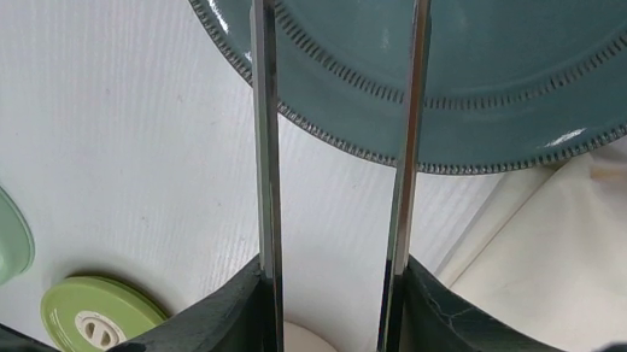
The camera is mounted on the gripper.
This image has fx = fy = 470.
1. If the centre marker had to be moved to sit on the lime-green lid at 92,314, should the marker go left or right?
left
2. In a list sorted by decreasing x-coordinate, would an object exactly at the image centre come after or before the cream cloth at 587,256?
after
3. Which half of the photo would a careless crop have to discard to lose the lime-green lid at 92,314, right or left?
left
4. To keep a napkin apart from the cream cloth at 587,256, which side of the photo, right or left, should it be placed on?
left
